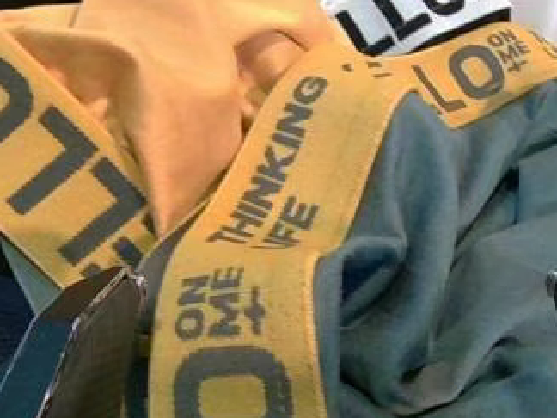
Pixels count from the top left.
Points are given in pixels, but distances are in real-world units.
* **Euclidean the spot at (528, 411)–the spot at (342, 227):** 5.2cm
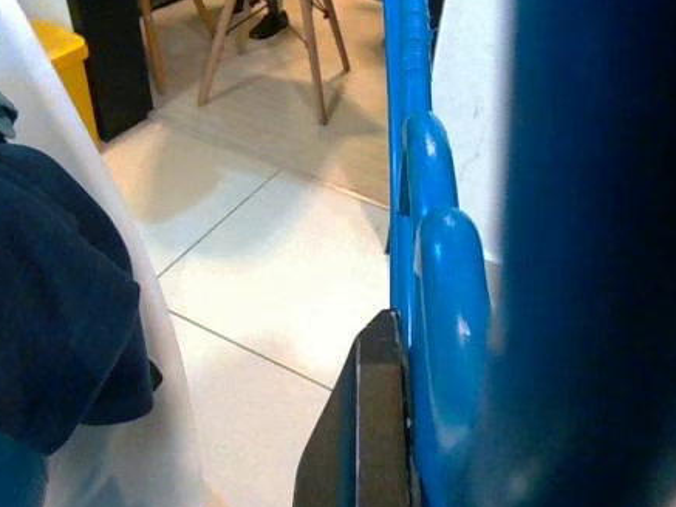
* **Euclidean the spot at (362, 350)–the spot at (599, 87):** 4.9cm
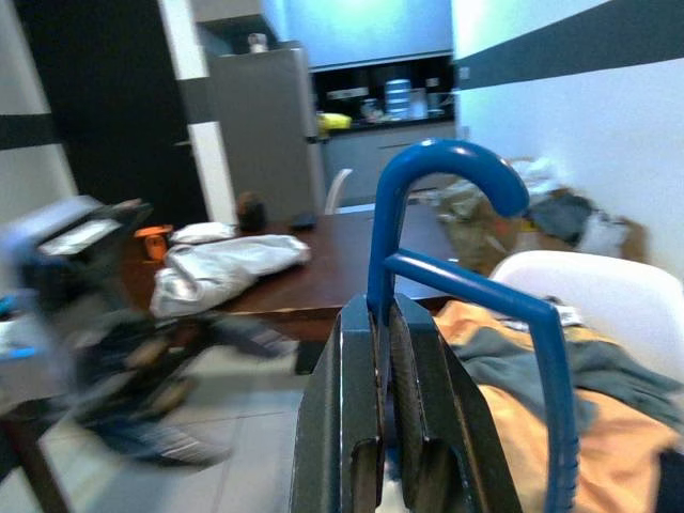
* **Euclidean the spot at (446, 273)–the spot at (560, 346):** 2.6cm
